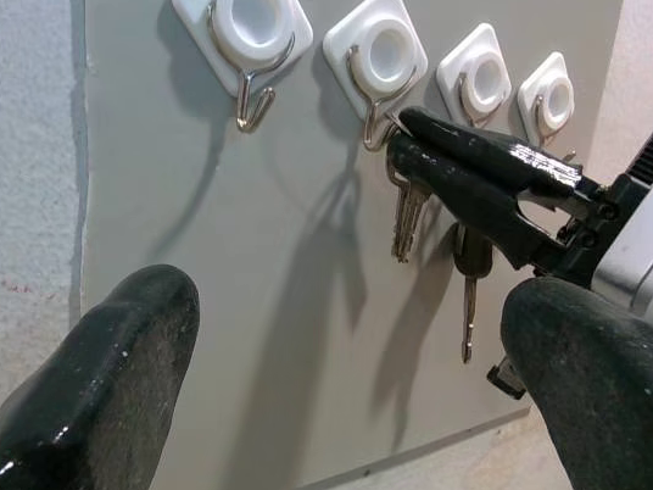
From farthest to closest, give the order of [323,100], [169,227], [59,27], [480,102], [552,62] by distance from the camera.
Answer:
[552,62] > [480,102] > [323,100] > [169,227] > [59,27]

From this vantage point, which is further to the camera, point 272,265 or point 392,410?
point 392,410

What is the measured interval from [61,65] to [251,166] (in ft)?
0.229

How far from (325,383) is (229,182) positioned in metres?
0.108

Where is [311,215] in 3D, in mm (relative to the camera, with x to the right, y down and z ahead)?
(-7, -12, 209)

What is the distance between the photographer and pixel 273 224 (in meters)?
0.200

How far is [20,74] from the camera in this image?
14.5 cm

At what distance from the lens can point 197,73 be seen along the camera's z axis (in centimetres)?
17.0

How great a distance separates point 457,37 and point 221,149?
0.418 feet

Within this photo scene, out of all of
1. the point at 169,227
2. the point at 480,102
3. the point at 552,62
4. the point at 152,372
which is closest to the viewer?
the point at 152,372

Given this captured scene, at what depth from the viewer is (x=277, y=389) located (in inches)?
8.60

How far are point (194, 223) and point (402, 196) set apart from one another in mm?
97

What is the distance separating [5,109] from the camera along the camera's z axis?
144 millimetres

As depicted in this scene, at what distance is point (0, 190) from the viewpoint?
0.486 ft

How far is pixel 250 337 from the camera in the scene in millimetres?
205

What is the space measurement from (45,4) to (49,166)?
4.7cm

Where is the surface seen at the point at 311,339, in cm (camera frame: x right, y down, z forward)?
(-0.7, 4.3, 22.4)

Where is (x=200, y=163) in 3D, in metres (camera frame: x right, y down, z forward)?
(-0.045, -0.029, 0.177)

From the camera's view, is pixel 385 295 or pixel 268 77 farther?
pixel 385 295

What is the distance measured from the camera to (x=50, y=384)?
5.9cm

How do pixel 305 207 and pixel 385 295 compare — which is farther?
pixel 385 295

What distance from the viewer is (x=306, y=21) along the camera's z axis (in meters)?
0.185

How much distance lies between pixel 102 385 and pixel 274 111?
147 mm
